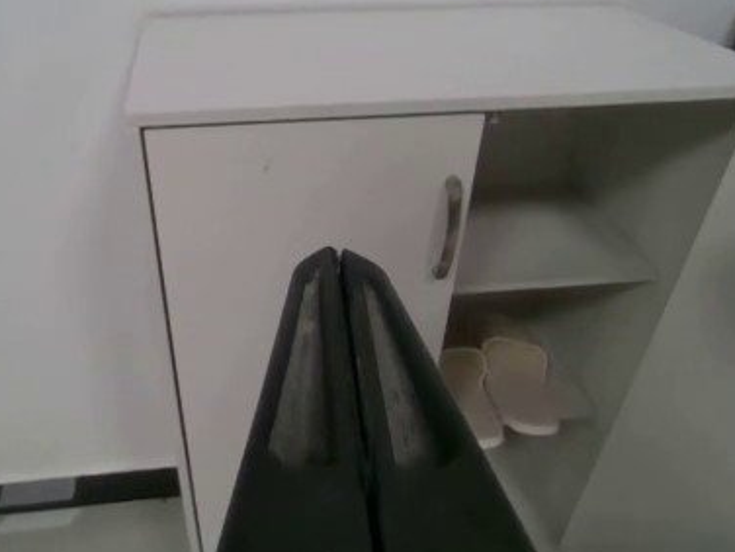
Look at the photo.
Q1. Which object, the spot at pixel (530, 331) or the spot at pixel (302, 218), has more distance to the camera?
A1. Between the spot at pixel (530, 331) and the spot at pixel (302, 218), the one lying at greater depth is the spot at pixel (530, 331).

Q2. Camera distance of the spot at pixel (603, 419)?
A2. From where the picture was taken, the spot at pixel (603, 419) is about 75.8 cm away.

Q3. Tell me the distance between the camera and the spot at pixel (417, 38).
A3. Measured from the camera, the spot at pixel (417, 38) is 57.7 cm away.

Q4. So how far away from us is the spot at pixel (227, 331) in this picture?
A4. Relative to the camera, the spot at pixel (227, 331) sits at a depth of 52.0 cm.

